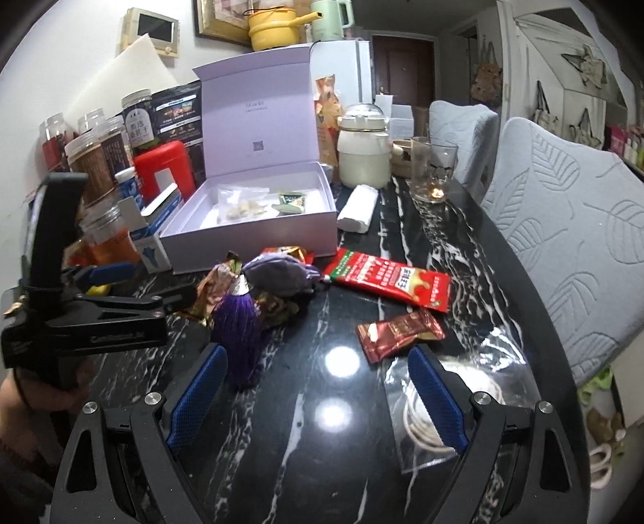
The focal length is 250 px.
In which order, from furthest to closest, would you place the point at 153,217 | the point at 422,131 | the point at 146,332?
1. the point at 422,131
2. the point at 153,217
3. the point at 146,332

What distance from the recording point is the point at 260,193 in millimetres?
409

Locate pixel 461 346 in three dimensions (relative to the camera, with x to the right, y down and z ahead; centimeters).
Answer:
(12.5, 7.3, 19.0)

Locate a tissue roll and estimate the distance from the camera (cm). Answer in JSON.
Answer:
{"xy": [357, 208], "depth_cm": 36.1}

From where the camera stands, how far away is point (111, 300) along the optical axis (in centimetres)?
11.8

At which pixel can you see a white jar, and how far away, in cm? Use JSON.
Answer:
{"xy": [364, 155], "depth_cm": 40.6}

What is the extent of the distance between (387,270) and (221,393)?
0.201 meters

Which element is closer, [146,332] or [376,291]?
[146,332]

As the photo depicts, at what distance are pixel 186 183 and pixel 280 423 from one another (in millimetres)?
400

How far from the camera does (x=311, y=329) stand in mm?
220

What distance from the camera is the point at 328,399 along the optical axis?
0.166 metres

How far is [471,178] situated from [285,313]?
0.572 meters

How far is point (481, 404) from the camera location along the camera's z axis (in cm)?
6.2

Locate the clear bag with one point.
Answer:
(503, 367)

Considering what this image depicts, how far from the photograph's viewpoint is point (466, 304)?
228 mm

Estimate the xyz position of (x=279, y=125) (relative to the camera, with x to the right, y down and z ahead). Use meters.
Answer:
(-0.079, -0.260, 0.421)

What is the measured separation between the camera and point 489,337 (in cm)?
17.1

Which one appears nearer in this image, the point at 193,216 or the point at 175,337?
the point at 175,337

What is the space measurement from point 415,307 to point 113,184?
0.431m

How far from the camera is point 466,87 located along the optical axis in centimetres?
215.0

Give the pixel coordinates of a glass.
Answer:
(432, 167)
